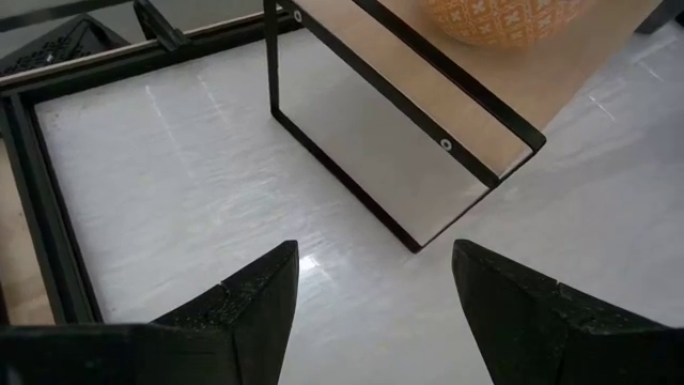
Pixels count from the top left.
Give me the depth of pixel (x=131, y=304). Roughly 26.7 centimeters
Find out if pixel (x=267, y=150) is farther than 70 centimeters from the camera No
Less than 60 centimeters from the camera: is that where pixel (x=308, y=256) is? Yes
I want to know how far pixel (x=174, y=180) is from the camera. Roughly 31.4 centimeters
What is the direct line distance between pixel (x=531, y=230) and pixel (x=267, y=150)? Roughly 27.7 centimeters
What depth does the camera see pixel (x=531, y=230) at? Roughly 34.9 centimeters
